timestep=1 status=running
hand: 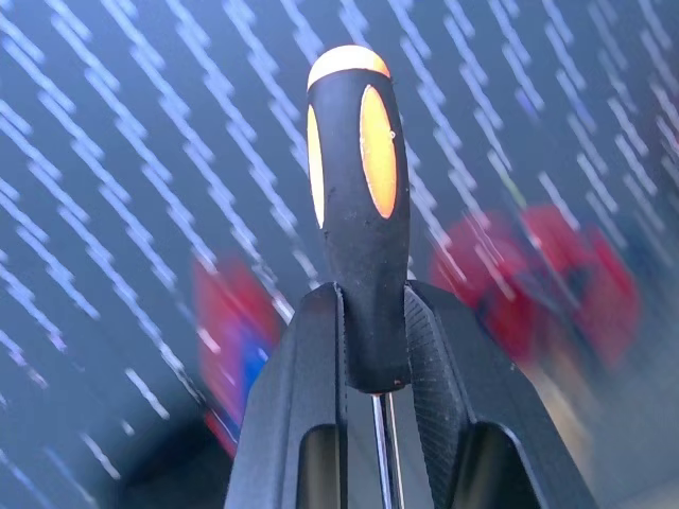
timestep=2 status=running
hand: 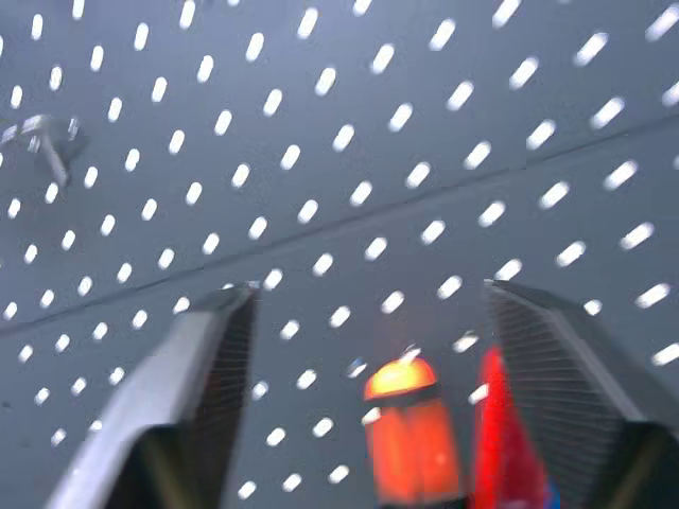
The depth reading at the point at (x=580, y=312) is 7.6 cm.
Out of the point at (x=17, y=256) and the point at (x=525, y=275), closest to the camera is the point at (x=525, y=275).
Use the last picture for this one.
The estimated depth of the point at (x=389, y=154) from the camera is 16.2 cm.
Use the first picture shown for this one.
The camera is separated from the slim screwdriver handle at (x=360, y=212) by 9.0 cm.
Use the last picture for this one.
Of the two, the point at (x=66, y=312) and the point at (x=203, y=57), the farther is the point at (x=66, y=312).
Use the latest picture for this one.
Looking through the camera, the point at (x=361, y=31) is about 16.1 cm away.
